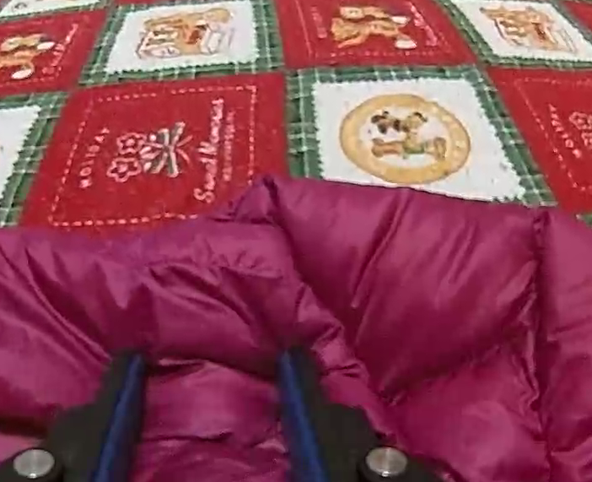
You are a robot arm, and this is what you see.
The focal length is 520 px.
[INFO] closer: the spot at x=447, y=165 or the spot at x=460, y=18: the spot at x=447, y=165
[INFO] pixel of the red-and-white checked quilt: x=189, y=31
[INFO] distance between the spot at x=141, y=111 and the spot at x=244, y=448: 140 millimeters
